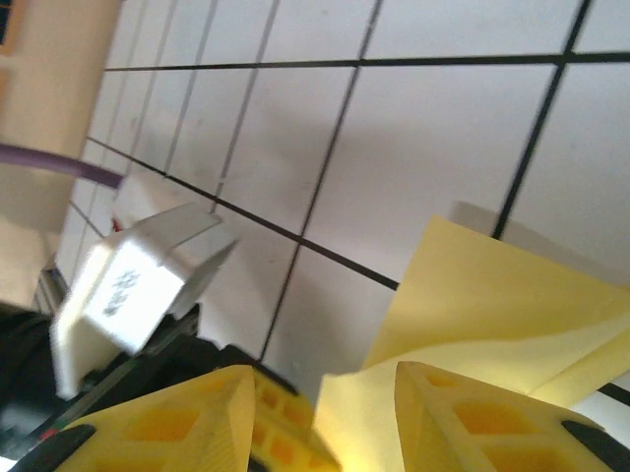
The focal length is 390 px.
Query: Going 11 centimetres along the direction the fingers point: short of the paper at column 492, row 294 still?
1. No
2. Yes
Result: 1
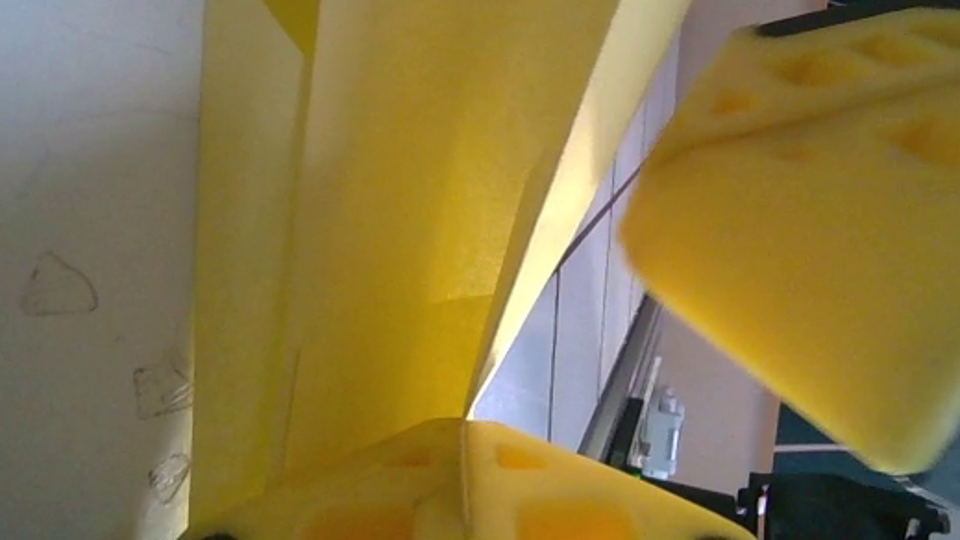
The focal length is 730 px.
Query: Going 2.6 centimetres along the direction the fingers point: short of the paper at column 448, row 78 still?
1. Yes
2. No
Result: 2
